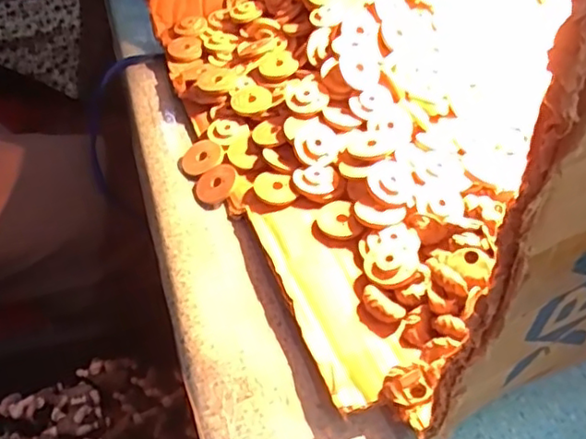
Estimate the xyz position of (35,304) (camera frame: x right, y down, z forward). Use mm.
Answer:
(-261, 87, 638)

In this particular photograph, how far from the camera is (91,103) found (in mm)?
958

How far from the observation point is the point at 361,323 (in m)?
0.303

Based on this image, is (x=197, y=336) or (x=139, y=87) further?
(x=139, y=87)

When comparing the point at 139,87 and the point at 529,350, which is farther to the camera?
the point at 139,87

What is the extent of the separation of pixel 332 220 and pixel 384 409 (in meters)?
0.114

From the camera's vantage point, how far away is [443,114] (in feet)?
1.314

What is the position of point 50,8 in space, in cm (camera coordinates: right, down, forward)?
(-35.5, -30.9, 91.9)

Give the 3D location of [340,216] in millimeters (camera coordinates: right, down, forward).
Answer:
(27, -2, 348)

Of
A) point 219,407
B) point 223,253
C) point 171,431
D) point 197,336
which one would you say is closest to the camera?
point 219,407

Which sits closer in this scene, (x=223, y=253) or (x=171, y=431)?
(x=223, y=253)

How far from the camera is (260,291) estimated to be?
12.88 inches

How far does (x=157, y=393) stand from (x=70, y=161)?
0.228 m

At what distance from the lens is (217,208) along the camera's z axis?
0.374 meters

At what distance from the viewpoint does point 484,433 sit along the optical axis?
27.0 cm

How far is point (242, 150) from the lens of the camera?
397mm

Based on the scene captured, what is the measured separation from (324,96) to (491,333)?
23.3 cm

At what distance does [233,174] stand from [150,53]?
0.181 metres

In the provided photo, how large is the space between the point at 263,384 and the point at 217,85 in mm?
223

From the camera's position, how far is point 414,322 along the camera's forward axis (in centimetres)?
29.3

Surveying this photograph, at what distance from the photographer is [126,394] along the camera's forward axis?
58.0cm

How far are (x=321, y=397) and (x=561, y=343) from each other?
0.107 meters

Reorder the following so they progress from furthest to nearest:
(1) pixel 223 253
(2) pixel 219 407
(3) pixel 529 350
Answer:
(1) pixel 223 253 → (2) pixel 219 407 → (3) pixel 529 350
